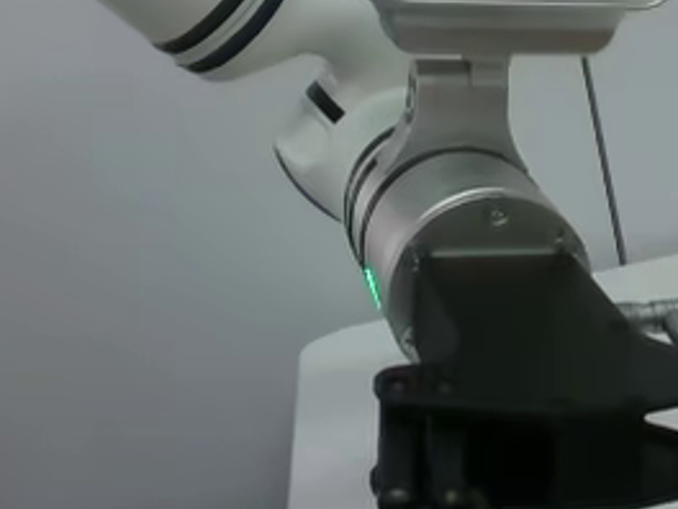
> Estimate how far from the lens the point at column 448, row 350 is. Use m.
0.418 m
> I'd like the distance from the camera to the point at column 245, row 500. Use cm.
92.2 cm
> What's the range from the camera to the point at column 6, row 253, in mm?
890 mm
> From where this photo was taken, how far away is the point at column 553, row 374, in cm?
40.2 cm
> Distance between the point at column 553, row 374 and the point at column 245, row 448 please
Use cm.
53.0 cm
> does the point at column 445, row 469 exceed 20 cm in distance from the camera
Yes
